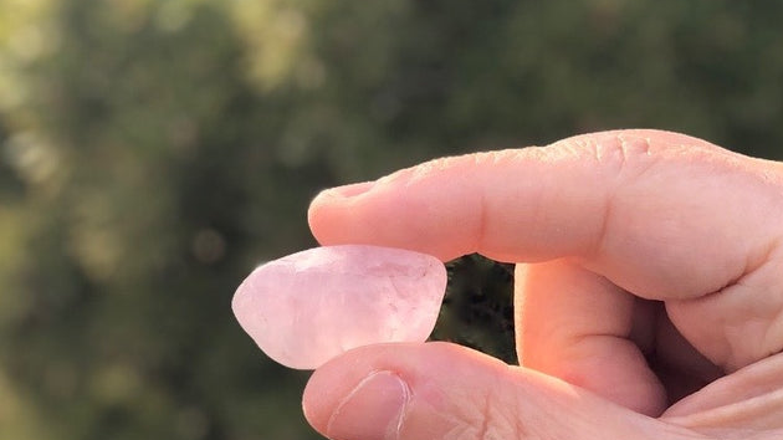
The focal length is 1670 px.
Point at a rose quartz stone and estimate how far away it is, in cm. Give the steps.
Pixel: (339, 301)
Edge pixels: (238, 318), (446, 284)
Size in pixels = √((446 - 238)² + (318 - 284)²) = 211 px
Actual size ≈ 2.8 cm
Depth = focal length · actual size / size in pixels = 1670 · 2.8 / 211 = 22.2 cm
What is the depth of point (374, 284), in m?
0.218
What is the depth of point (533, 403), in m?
0.216
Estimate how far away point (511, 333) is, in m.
0.244
